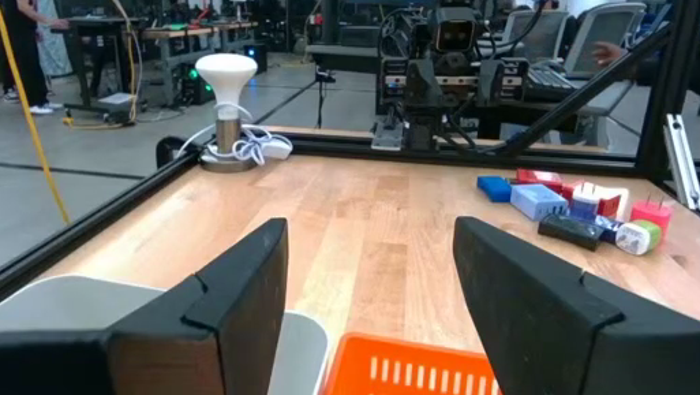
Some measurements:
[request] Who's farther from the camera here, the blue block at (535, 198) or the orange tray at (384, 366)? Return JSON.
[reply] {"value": "blue block"}
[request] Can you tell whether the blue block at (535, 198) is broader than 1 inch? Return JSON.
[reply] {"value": true}
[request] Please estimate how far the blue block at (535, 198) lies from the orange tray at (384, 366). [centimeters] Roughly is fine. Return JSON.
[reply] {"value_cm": 37}
